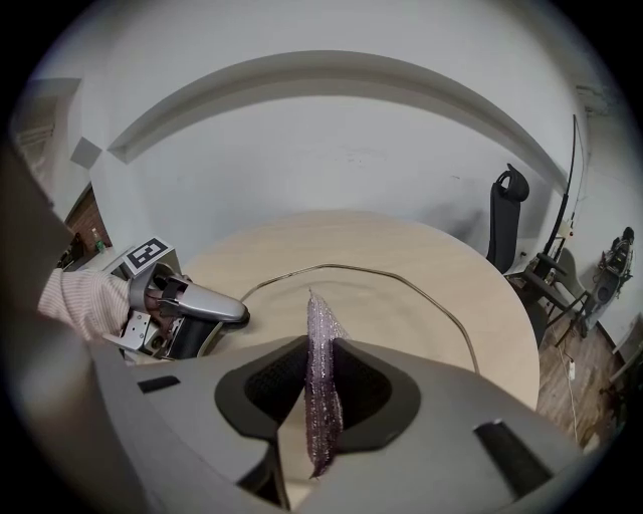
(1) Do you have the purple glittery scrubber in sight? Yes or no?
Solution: yes
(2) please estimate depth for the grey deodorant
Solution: I can't find the grey deodorant in this picture.
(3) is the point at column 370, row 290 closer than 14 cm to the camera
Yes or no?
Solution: no
